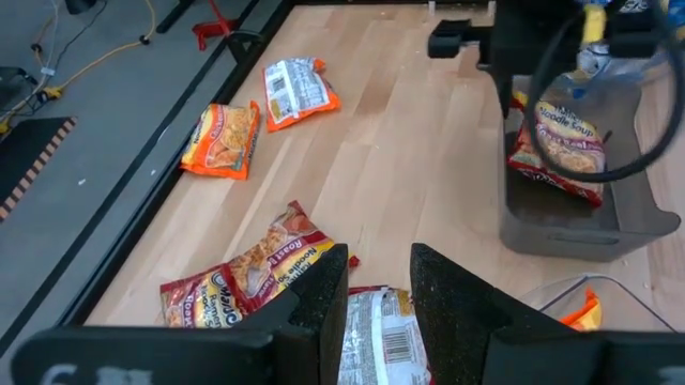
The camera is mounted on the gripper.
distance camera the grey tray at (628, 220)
37.5 centimeters
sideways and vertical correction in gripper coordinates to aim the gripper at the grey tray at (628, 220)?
right by 29.9 centimeters, then down by 9.8 centimeters
